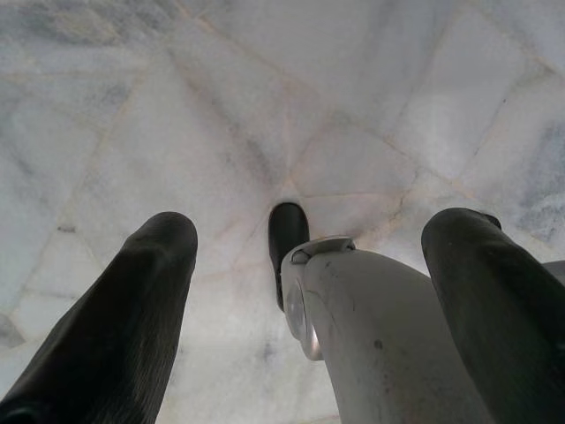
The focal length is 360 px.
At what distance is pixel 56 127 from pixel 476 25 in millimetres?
697

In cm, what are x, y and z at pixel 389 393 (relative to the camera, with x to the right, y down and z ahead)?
(3.2, 5.7, 11.2)

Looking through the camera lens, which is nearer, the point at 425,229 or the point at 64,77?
the point at 425,229

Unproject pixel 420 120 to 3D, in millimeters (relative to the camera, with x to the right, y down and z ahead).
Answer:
(221, -151, 591)

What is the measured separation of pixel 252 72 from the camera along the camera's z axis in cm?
57.2

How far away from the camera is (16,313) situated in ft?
2.002

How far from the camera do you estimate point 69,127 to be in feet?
1.900

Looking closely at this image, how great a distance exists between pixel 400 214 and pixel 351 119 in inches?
6.96

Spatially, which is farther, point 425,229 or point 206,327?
point 206,327

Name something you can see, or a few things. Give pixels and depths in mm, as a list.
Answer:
- floor (371, 105): 585 mm

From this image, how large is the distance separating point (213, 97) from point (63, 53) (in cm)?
24.7

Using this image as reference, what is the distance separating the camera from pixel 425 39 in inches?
22.69

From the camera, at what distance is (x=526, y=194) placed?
2.013 ft

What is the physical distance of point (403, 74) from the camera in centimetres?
58.2

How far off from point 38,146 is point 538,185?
83.8cm

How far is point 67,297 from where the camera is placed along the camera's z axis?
607mm

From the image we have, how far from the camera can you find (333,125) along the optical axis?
1.922ft
